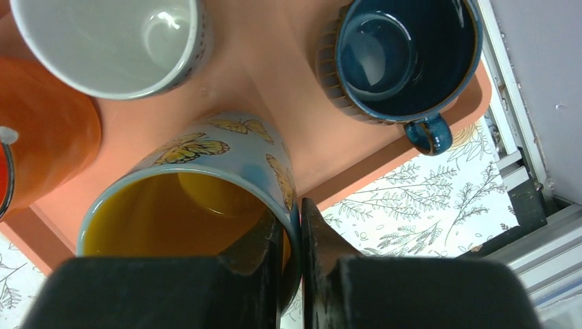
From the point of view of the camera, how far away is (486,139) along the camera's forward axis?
0.252 meters

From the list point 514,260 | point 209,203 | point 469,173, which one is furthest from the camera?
point 514,260

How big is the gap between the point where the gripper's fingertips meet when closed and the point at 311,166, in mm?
83

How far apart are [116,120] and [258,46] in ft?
0.371

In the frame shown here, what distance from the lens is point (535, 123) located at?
0.296 m

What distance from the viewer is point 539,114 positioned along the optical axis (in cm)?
28.7

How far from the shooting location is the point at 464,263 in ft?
0.110

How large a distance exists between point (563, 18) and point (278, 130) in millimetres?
234

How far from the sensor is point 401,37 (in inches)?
7.91

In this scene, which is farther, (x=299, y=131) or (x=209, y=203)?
(x=299, y=131)

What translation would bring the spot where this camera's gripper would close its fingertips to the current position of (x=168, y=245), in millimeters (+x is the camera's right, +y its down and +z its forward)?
(-64, 21, 3)

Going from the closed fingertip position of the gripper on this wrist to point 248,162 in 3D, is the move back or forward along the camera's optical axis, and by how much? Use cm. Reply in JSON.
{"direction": "back", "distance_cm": 3.2}

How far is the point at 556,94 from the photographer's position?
26.0 cm

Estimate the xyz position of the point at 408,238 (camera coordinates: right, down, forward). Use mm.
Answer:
(106, 66, 274)

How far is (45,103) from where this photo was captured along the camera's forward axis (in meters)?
0.156

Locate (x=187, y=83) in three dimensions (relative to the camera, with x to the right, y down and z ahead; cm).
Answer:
(-7.4, -5.9, 20.6)

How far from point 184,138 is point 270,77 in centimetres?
9.8

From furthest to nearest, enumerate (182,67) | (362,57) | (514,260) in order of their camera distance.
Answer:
(514,260)
(362,57)
(182,67)

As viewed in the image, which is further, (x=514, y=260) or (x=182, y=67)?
(x=514, y=260)

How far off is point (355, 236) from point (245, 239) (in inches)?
7.69

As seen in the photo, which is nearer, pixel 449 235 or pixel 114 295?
pixel 114 295

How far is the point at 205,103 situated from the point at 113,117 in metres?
0.066

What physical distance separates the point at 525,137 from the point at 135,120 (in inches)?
14.35

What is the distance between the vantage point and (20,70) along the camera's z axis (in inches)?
6.13

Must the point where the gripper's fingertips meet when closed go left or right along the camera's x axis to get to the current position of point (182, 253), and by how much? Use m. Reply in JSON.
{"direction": "left", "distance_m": 0.057}

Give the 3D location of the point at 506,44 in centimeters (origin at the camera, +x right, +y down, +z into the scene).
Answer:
(20.1, -11.7, 27.7)

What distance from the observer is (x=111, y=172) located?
0.219 m
